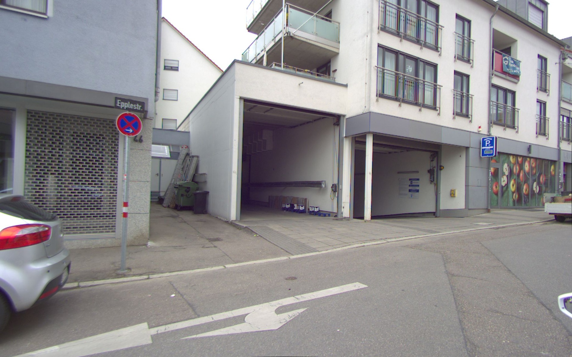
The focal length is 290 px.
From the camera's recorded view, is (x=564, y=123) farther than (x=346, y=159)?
Yes

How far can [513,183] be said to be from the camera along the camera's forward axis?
17.9 metres

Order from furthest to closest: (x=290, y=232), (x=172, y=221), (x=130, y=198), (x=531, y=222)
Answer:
(x=531, y=222)
(x=172, y=221)
(x=290, y=232)
(x=130, y=198)

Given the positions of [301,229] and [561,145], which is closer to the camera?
[301,229]

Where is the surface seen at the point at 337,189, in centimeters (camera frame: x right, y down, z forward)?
(226, 37, 1347)

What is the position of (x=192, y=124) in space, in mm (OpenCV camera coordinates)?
(-5795, -3286, 17811)

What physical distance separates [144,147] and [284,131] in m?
12.3

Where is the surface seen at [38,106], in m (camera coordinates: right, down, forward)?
(-5.15, -1.47, 6.06)

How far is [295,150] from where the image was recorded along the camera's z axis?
56.6 feet

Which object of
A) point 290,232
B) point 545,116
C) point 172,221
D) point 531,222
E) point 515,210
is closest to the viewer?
point 290,232

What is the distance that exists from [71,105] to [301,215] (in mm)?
9180

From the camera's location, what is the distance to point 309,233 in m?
8.79

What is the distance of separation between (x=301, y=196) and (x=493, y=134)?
34.1ft

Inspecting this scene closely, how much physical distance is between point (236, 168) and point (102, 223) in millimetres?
4943

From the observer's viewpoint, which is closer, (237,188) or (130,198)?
(130,198)

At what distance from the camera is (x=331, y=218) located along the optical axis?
12279 millimetres

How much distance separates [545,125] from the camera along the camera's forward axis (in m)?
19.6

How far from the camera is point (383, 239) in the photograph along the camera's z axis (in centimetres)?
804

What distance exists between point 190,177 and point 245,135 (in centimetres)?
712

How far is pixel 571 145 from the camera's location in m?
21.5

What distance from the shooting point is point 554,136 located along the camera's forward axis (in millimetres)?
20187

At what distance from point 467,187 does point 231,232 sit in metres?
12.9

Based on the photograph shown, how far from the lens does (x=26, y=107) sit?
5.96 m
